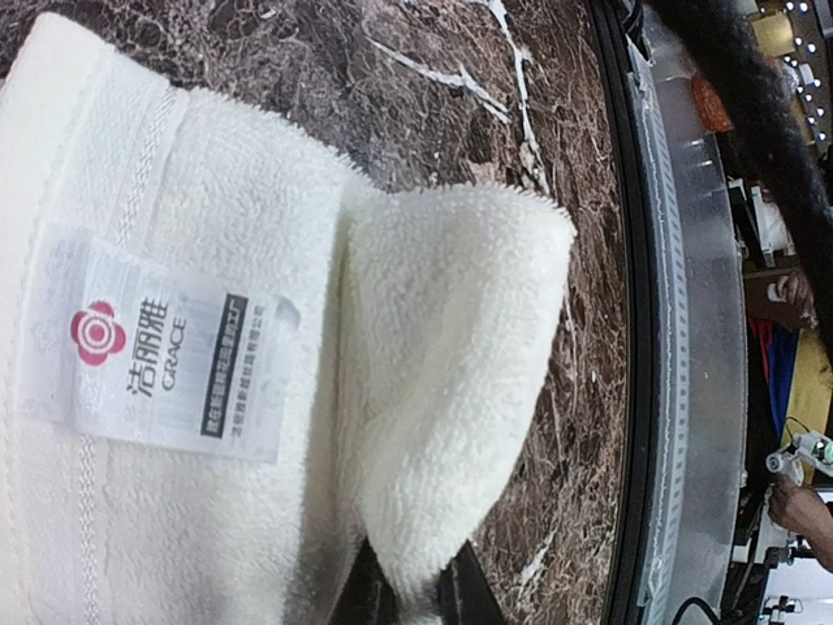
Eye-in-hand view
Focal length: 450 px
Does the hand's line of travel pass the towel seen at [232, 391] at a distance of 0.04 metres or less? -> nope
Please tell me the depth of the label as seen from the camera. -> roughly 0.068 metres
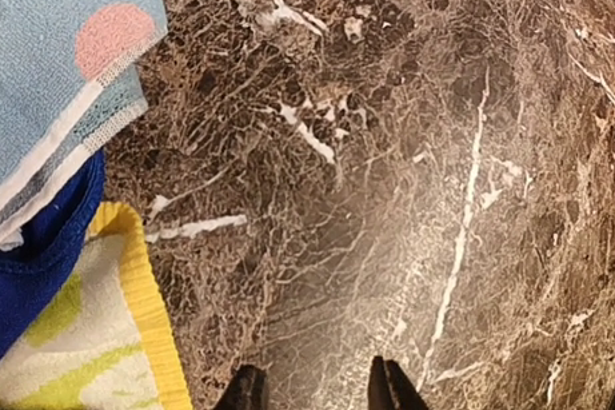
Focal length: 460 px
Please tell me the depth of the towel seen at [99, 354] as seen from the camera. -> roughly 0.170 metres
